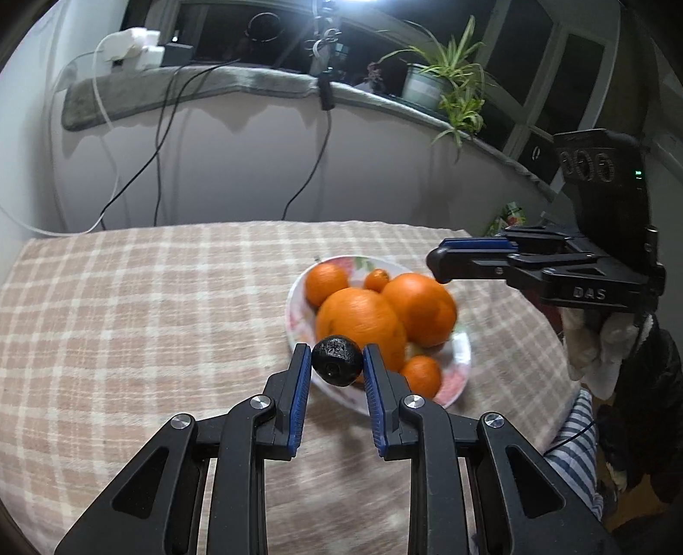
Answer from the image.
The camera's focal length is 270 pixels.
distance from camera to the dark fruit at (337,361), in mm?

Somewhere near 120 mm.

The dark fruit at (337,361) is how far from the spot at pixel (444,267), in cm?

Looks like 9.0 cm.

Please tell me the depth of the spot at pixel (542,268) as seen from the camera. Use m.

0.118 m or so.

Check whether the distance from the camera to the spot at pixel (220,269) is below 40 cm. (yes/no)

Yes

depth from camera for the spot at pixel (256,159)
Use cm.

Estimated at 41.4 cm.

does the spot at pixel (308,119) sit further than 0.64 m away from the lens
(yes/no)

No

